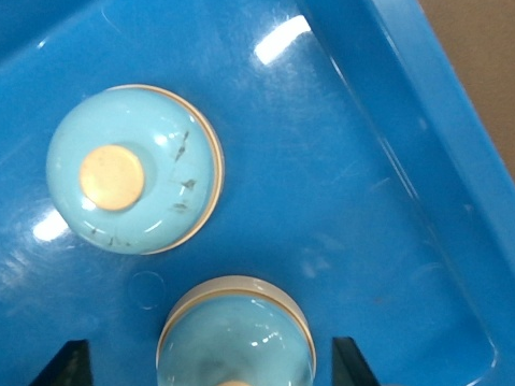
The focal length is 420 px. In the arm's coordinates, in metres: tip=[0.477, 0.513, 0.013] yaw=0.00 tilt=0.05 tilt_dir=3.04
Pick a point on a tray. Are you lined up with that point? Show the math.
Tray: pixel (408, 65)
Spot straight below the gripper: (210, 346)
Offset right in the picture ~ 0.069 m
Offset up in the picture ~ 0.104 m
Picture right, in the arm's axes = (cos(yaw), sin(yaw)) = (cos(0.00), sin(0.00)) = (1.000, 0.000)
Picture up, in the arm's axes = (-sin(yaw), cos(yaw)) = (0.000, 1.000)
Move = offset right * picture right + offset up * picture up = 0.069 * (1.000, 0.000) + 0.104 * (0.000, 1.000) = (0.069, 0.104) m
Goal = tip + move = (0.477, 0.513) + (0.069, 0.104) = (0.546, 0.617) m
Length of the move = sqrt(0.069**2 + 0.104**2) = 0.125 m
Lined up (within 0.02 m)? 0.125 >= 0.02, so no
